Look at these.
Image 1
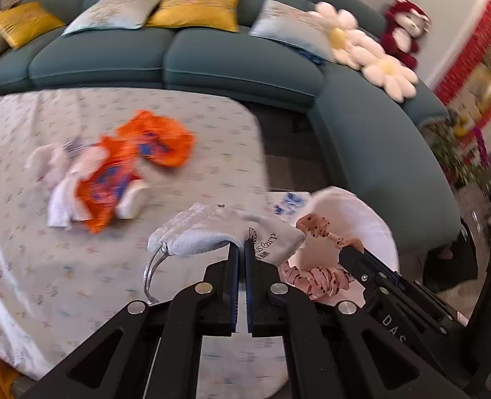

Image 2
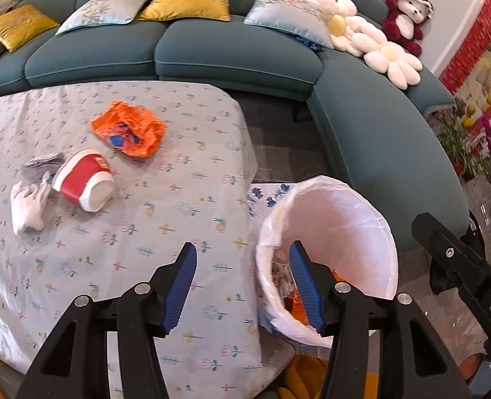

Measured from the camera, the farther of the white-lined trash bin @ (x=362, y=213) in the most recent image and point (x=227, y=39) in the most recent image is point (x=227, y=39) in the most recent image.
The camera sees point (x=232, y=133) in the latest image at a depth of 37.4 cm.
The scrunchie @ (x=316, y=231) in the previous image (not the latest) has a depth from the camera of 18.1 cm.
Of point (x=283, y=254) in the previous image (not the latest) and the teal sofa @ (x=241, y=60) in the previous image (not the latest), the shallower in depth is point (x=283, y=254) in the previous image (not the latest).
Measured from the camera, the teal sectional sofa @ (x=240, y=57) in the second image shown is 72.3 cm away.
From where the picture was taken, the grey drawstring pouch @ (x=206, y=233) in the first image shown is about 12.8 cm away.
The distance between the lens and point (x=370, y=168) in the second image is 55.4 cm.
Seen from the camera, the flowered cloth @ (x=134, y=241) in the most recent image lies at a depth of 24.9 cm.
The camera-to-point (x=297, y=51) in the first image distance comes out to 88.1 cm.
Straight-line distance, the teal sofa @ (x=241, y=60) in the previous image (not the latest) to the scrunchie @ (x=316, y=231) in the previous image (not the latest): 82.2 cm.
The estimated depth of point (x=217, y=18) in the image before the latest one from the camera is 73.9 cm.
